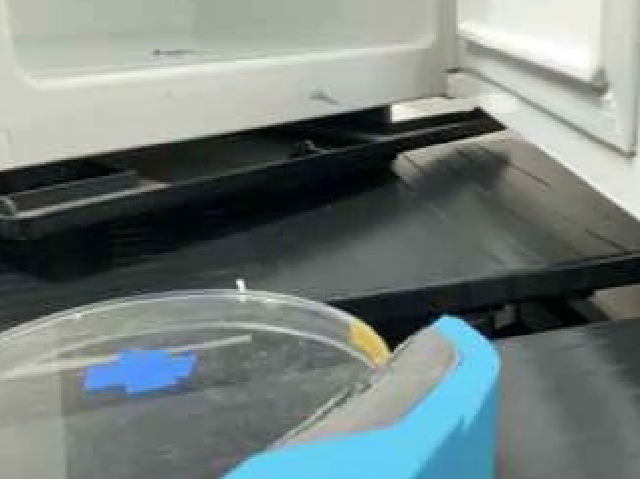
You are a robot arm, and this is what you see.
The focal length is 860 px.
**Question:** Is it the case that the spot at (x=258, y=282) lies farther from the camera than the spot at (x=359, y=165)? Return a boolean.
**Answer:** False

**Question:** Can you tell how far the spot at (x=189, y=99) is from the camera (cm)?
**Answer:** 44.2 cm

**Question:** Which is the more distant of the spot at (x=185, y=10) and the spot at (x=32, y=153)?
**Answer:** The spot at (x=185, y=10)

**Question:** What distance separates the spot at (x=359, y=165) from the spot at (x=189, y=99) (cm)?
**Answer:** 9.4 cm

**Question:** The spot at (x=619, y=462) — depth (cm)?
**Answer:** 18.8 cm

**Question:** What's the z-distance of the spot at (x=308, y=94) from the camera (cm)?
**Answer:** 49.2 cm

